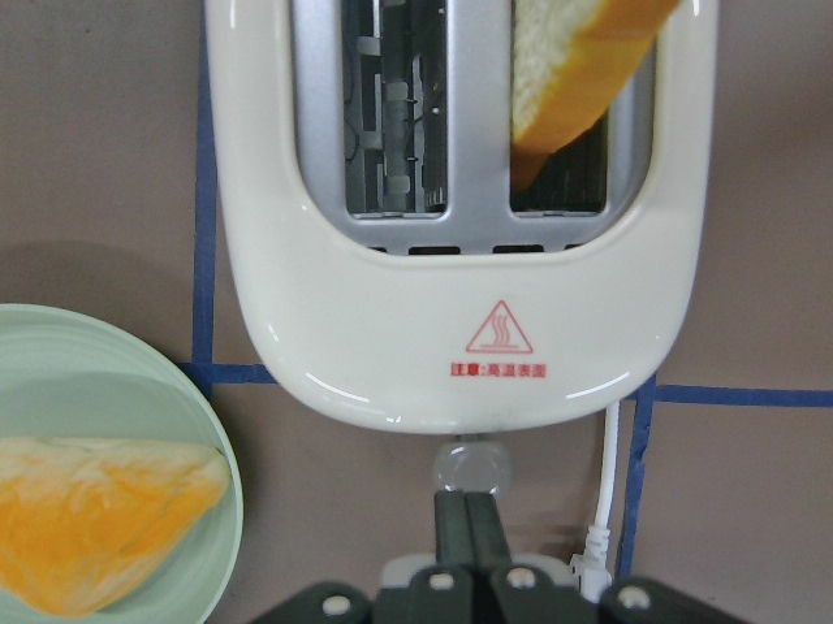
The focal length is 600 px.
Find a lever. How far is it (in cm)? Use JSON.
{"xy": [471, 463], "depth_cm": 18.1}
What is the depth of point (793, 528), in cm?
35.0
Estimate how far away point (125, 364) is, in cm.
29.3
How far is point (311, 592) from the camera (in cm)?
10.8
